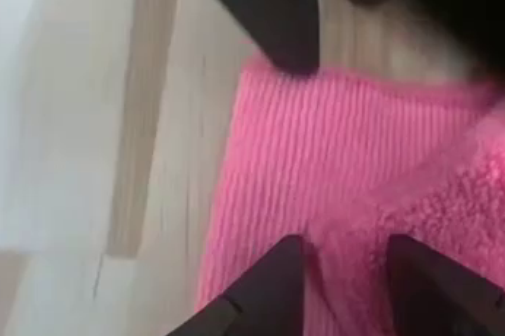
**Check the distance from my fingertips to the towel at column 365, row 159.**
2.6 cm.

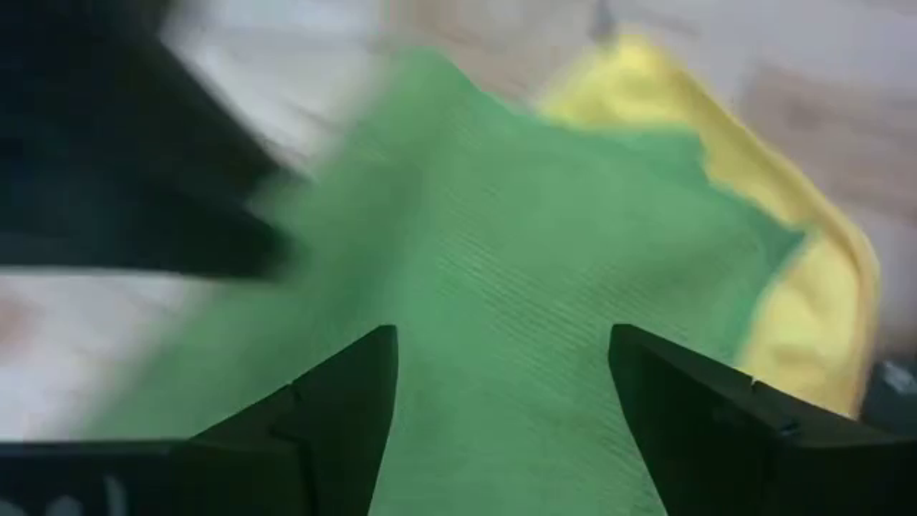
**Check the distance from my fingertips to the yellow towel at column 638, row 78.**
11.4 cm.

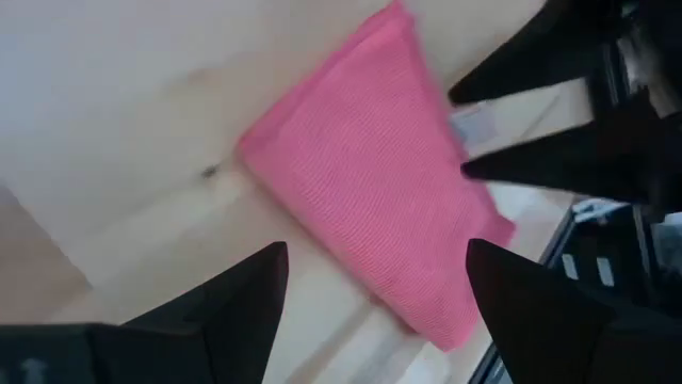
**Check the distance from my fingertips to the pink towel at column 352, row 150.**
5.5 cm.

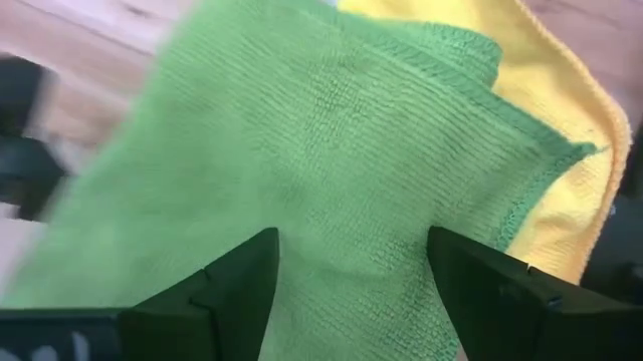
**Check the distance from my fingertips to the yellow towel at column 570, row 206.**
7.9 cm.

